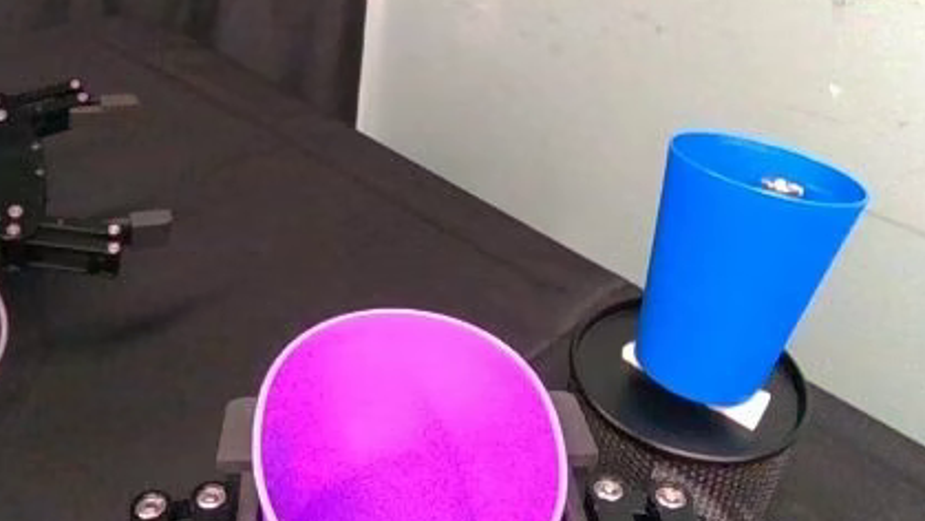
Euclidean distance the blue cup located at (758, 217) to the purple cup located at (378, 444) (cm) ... 15.9
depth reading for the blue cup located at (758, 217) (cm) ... 26.5
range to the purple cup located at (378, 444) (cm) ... 16.9
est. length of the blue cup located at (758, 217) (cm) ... 9.4
